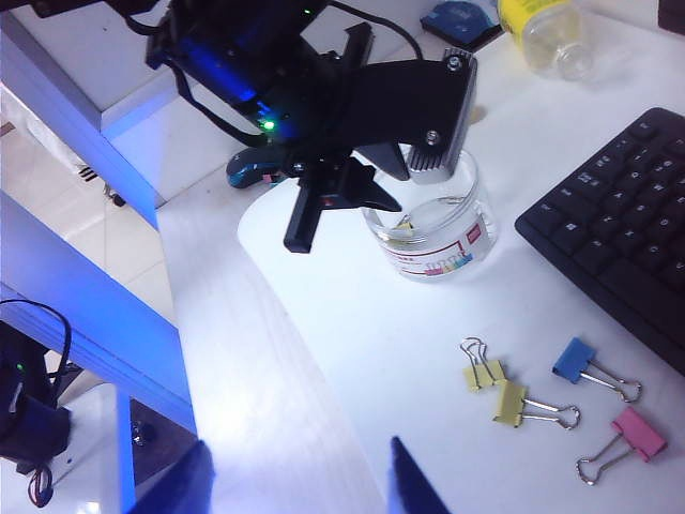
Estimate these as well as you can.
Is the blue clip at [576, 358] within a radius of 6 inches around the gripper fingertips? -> No
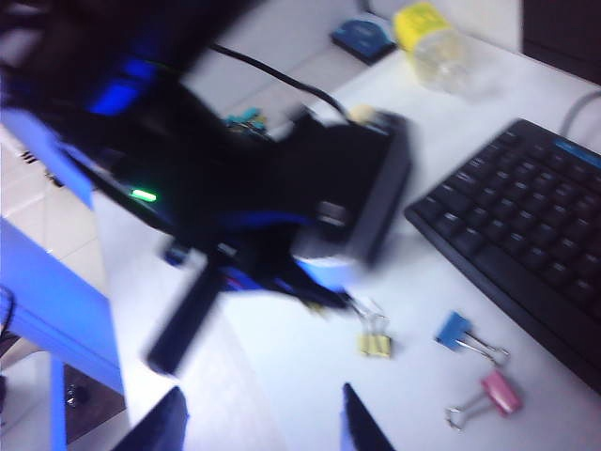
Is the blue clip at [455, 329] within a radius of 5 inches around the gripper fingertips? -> No
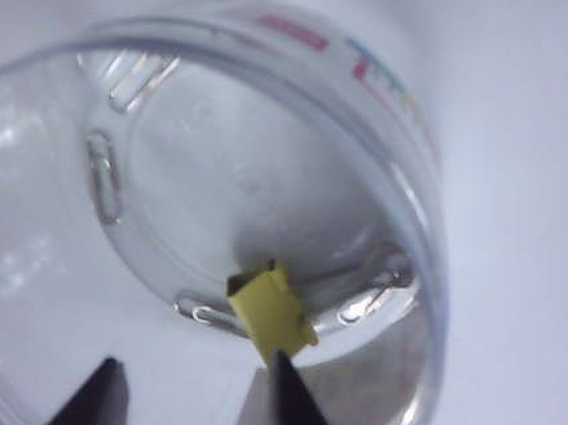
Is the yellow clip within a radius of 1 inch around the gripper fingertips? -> No
